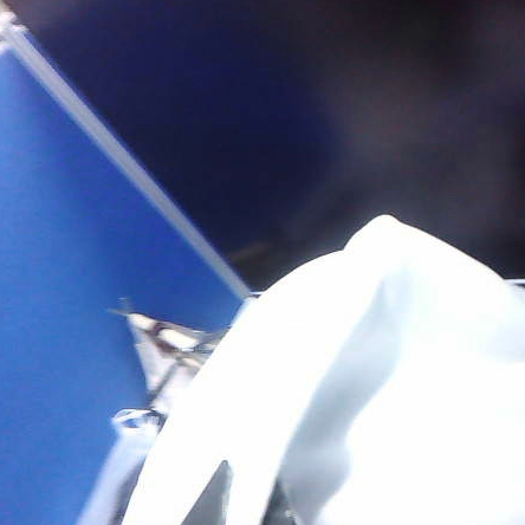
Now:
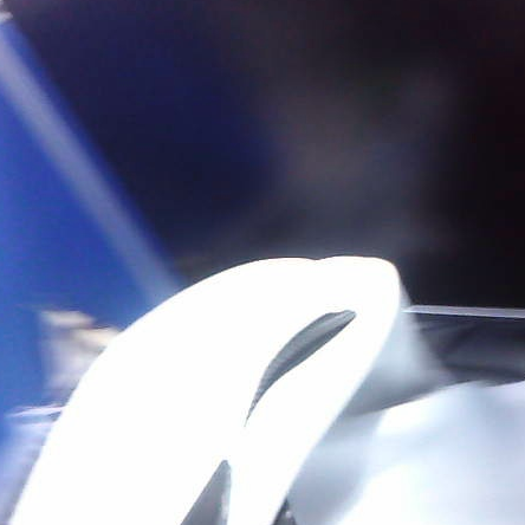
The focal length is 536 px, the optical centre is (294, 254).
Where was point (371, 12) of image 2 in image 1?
out of view
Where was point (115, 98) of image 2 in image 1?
[160, 85]
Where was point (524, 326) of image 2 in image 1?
out of view
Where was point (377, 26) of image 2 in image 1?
out of view
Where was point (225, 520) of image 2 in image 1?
on the gripper
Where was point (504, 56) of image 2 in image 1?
out of view
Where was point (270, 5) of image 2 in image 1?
out of view
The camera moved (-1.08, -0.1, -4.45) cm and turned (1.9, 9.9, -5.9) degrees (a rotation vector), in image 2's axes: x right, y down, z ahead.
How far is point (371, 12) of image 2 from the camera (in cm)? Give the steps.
Match in image 1: out of view, so can't triangulate
Depth by eye ≈ 26.8 cm
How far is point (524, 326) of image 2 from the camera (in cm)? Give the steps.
Match in image 1: out of view, so can't triangulate
Depth by eye ≈ 35.9 cm
